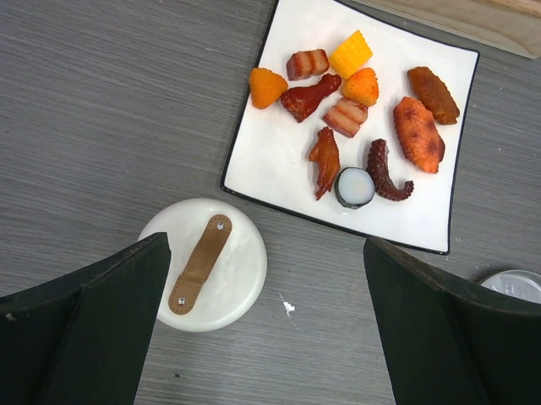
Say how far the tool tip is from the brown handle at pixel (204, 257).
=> 10.6cm.
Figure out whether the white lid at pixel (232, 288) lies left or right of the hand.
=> Left.
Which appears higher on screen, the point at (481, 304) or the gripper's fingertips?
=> The gripper's fingertips.
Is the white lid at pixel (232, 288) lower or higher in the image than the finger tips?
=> Lower.
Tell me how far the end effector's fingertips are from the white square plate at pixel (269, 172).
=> 14.3cm.
